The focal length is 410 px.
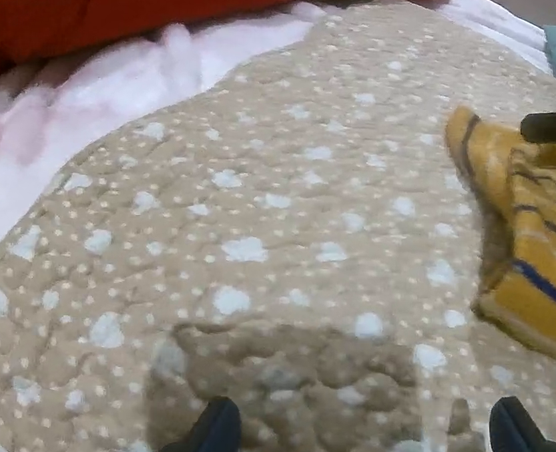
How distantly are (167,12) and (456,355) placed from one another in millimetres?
332

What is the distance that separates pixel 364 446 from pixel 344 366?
0.100 ft

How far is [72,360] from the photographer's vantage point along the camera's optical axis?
0.128 m

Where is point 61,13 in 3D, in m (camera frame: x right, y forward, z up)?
(-0.157, 0.232, 0.152)

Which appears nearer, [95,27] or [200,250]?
[200,250]

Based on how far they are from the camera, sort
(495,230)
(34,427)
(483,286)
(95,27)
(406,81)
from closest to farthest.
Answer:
(34,427), (483,286), (495,230), (95,27), (406,81)

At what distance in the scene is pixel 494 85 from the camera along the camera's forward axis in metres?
0.449

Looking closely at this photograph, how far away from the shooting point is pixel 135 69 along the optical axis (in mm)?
284

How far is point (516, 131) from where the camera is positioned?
0.936 feet

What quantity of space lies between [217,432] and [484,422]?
108mm

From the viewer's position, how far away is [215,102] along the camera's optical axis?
0.842 feet

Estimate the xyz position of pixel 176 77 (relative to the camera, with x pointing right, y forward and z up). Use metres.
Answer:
(-0.076, 0.279, 0.108)

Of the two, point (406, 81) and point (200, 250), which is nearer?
point (200, 250)

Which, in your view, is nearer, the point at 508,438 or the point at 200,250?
the point at 508,438

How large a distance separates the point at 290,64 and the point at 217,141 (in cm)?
13.5

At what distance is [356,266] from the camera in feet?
0.584

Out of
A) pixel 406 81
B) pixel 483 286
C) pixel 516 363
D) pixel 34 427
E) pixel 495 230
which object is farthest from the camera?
pixel 406 81

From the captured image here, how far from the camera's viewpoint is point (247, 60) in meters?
0.316

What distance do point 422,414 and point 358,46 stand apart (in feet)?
1.165

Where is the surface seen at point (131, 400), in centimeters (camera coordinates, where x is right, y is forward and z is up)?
(-5.2, 12.4, -5.5)

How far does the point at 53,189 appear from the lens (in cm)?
17.3

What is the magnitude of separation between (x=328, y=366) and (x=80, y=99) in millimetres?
238

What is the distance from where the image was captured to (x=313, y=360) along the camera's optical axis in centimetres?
14.0
